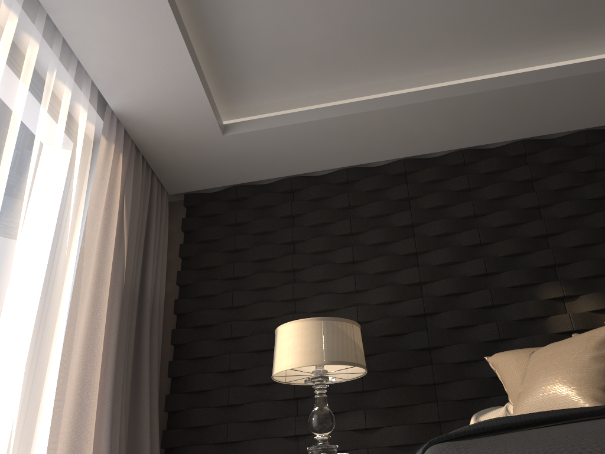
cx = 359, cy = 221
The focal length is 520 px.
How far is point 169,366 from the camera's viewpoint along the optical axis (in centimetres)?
319

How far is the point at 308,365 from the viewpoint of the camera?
2.33 m

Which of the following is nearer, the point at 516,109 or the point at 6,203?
the point at 6,203

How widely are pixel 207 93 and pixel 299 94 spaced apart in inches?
22.3

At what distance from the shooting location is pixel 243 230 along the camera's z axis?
3573 mm

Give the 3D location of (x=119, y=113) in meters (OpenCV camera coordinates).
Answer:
(-1.37, -0.61, 2.96)

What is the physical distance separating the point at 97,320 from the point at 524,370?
202 cm

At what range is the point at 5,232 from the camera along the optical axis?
2001 mm

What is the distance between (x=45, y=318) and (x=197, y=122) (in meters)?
1.37

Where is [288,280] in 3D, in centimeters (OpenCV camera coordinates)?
(-46, 38, 335)

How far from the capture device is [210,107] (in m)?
2.97

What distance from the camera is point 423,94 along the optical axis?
309 centimetres

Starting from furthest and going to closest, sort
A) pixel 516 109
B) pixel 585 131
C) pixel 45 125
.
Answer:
pixel 585 131 > pixel 516 109 > pixel 45 125

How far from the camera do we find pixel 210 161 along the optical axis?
3432 millimetres

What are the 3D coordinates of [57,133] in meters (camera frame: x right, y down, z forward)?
(-1.39, -0.40, 2.38)

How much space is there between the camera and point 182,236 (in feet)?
12.1

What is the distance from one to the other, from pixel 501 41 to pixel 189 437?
114 inches

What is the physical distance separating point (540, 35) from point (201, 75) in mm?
1886

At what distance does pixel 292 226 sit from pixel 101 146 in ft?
4.12

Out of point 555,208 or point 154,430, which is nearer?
point 154,430

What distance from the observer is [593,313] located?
292 centimetres

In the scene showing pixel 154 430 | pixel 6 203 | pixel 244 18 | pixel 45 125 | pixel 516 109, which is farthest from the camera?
pixel 516 109
